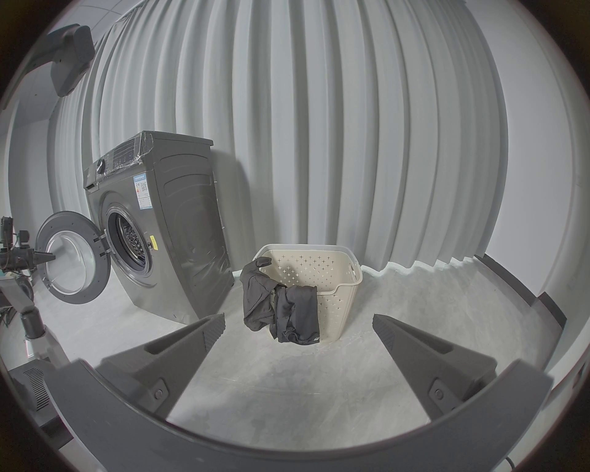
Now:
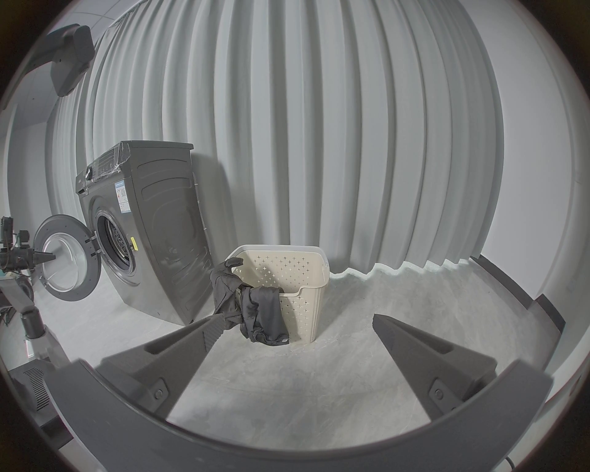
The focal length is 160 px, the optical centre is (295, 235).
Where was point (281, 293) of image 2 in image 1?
[317, 292]
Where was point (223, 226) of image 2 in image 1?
[240, 226]
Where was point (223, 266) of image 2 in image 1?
[254, 266]
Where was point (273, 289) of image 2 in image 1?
[311, 288]
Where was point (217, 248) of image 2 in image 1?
[233, 248]
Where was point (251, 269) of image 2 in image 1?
[274, 268]
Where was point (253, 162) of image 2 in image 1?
[273, 161]
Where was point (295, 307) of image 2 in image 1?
[328, 305]
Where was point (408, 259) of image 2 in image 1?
[419, 258]
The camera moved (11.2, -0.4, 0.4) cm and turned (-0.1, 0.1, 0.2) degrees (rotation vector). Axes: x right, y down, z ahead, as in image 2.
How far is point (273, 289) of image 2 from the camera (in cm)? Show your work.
In image 1: (311, 288)
Lens distortion: small
Without the rotation = (311, 288) rotated by (0.1, -0.1, -0.2) degrees = (311, 288)
Parallax in x = 311 − 273 = 38 px
Pixels from centre = 311 − 295 = 16 px
Depth = (focal length × move right − pixels from centre × move ahead) / parallax = (160 × 11.2 − 16 × 0.4) / 38 = (1792 − 6.4) / 38 = 1785.6 / 38 = 47.0 cm
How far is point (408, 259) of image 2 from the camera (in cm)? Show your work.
In image 1: (419, 258)
Lens distortion: too large to triangulate
Depth ≈ 103.1 cm
